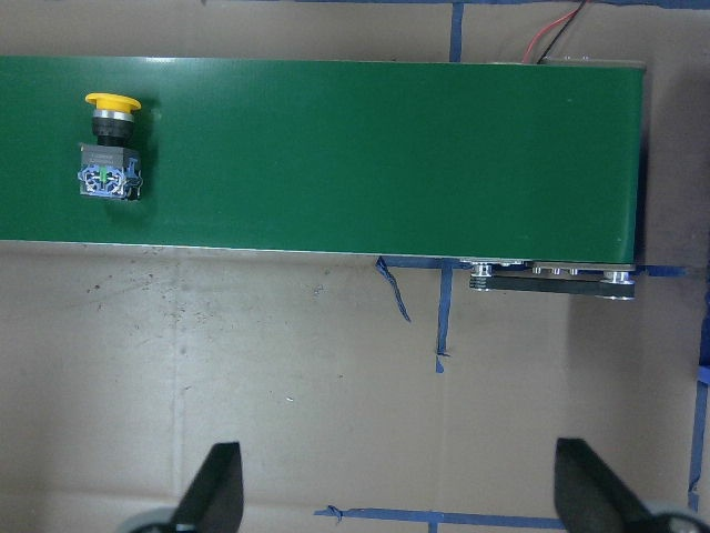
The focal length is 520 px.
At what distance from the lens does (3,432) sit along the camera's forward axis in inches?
19.82

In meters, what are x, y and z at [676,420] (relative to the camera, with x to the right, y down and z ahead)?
(0.293, 0.141, 0.472)

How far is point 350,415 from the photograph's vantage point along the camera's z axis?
0.487m

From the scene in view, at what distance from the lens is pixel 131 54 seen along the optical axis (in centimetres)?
48.2

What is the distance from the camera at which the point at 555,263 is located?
1.310 ft

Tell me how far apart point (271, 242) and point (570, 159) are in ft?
0.795

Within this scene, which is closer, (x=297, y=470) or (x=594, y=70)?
(x=594, y=70)

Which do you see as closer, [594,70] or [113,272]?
[594,70]

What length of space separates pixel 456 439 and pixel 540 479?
3.41 inches

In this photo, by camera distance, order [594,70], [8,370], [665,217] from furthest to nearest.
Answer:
[8,370] → [665,217] → [594,70]

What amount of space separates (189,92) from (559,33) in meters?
0.326

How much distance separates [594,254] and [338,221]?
0.200m

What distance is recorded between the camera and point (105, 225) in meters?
0.417

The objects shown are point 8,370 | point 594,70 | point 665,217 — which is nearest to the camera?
point 594,70

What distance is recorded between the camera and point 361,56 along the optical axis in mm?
472

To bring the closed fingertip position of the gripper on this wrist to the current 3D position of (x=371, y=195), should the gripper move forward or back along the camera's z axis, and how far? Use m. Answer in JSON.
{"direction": "forward", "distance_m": 0.246}

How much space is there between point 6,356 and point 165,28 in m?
0.351

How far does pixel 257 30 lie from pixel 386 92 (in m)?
0.158

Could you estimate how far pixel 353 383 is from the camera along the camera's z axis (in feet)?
1.593

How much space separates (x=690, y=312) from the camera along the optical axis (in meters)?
0.467

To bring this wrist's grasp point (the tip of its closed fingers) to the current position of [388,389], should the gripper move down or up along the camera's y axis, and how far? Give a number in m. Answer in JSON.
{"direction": "down", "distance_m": 0.057}

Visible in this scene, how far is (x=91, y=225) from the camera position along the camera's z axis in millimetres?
418

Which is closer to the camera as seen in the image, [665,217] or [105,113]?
[105,113]

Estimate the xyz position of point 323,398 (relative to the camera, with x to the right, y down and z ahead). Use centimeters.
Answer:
(-3.2, 12.4, 48.8)

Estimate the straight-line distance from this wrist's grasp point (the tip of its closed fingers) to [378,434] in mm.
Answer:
342

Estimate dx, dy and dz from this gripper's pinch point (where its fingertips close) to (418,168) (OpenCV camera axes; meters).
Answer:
(0.036, -0.135, 0.244)

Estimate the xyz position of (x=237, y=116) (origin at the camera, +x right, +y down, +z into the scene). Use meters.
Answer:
(-0.095, -0.119, 0.409)
